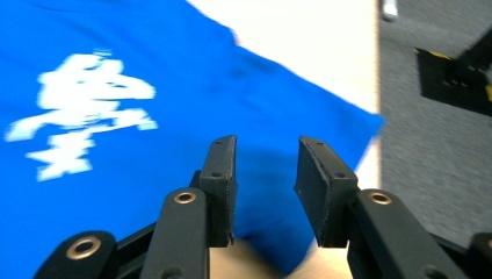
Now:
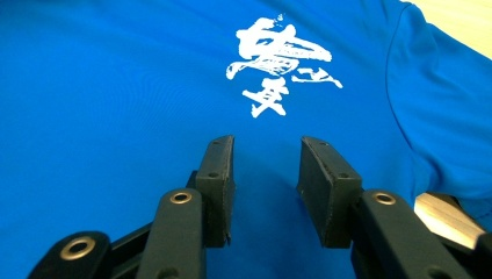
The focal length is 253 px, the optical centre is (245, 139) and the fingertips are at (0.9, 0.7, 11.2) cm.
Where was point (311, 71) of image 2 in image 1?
[126, 114]
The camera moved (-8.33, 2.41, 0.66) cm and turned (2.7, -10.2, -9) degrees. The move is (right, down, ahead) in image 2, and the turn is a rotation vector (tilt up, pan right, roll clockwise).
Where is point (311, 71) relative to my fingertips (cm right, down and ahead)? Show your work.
Same point in image 1: (126, 114)
Lens distortion: small
Corrected for the turn = (126, 114) rotated by (-2.7, 10.2, 9) degrees = (182, 113)
Parallax in x = 182 - 311 = -129 px
Pixels from centre = 182 - 245 = -63 px
Depth = (focal length * move right - pixels from centre * move ahead) / parallax = (253 * (-8.33) - (-63) * 0.66) / (-129) = (-2107.49 - (-41.58)) / (-129) = -2065.91 / (-129) = 16.0 cm
Right of the camera = (x - centre x) * depth / focal length = (311 - 245) * 16.0 / 253 = 4.2 cm
Down from the camera = (y - centre y) * depth / focal length = (71 - 139) * 16.0 / 253 = -4.3 cm
From the fingertips = (right, down, depth) - fingertips = (4.2, -4.3, 16.0) - (0.9, 0.7, 11.2) = (3.3, -5.0, 4.8) cm
Between the fingers? no
